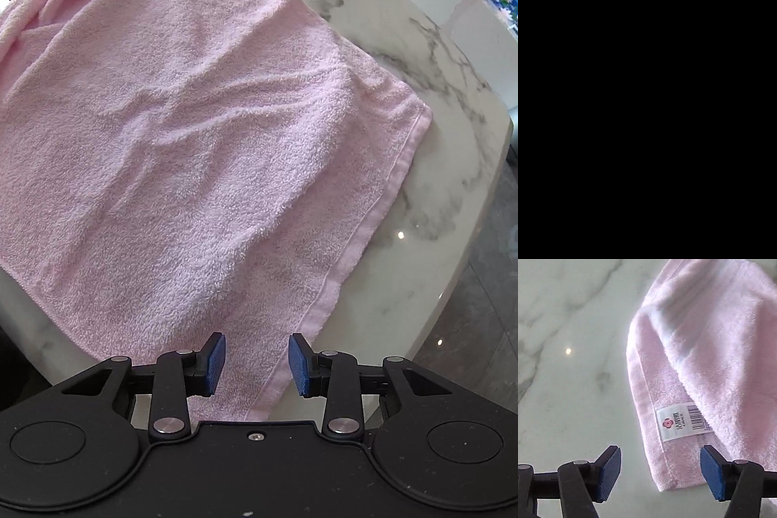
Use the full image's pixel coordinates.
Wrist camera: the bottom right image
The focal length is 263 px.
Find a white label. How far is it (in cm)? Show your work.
Location: (680, 421)
Edges: (679, 403), (686, 436)
Size in the image = √((686 - 679)² + (436 - 403)²) = 34 px
True size ≈ 3.0 cm
Distance = focal length × true size / size in the image = 263 × 3.0 / 34 = 23.2 cm
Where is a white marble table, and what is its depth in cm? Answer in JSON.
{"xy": [533, 323], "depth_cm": 27.1}
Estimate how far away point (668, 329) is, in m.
0.252
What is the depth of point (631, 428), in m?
0.226
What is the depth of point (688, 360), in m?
0.235
